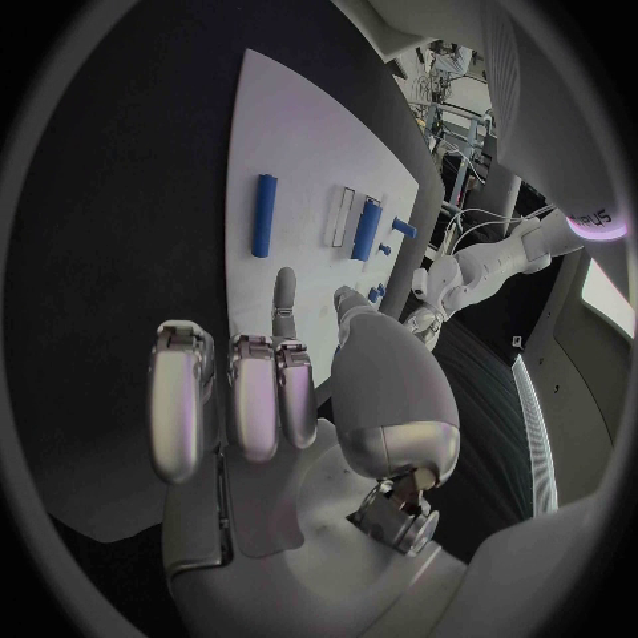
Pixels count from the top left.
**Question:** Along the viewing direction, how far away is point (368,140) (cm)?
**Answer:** approximately 17 cm

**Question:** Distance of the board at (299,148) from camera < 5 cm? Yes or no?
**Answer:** no

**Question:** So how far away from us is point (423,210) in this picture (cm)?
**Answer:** approximately 40 cm

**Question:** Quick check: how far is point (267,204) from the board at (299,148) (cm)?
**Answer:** approximately 5 cm

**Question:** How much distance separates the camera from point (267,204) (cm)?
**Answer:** approximately 11 cm

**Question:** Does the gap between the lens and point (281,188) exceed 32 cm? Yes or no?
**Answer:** no

